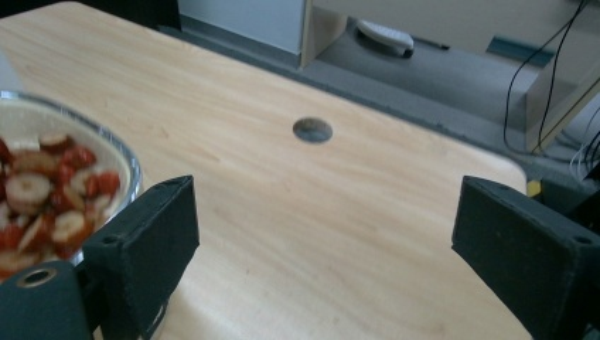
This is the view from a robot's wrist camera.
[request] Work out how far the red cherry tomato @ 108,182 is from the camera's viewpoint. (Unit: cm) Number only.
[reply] 16.0
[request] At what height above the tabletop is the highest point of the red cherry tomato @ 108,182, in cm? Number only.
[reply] 11.4
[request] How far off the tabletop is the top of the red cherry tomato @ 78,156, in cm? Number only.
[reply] 11.6
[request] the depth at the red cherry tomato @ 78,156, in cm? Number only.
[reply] 16.8
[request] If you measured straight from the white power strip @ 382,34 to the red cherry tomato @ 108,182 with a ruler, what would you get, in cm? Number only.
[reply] 193.2
